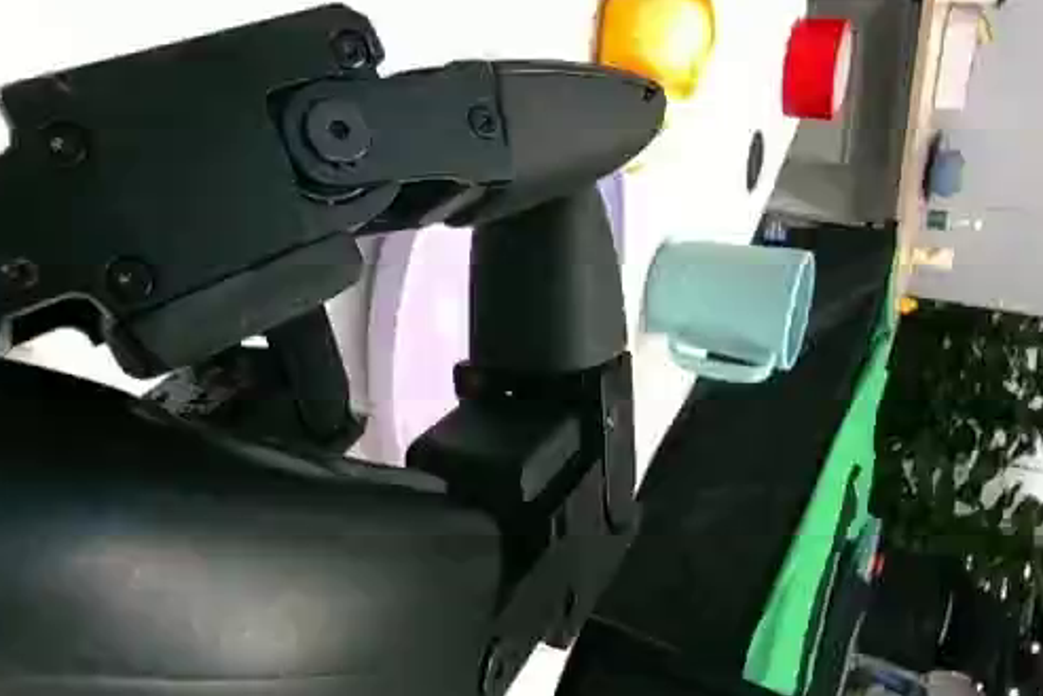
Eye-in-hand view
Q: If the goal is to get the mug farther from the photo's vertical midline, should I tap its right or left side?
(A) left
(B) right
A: A
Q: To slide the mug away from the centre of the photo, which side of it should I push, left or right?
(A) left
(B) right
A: A
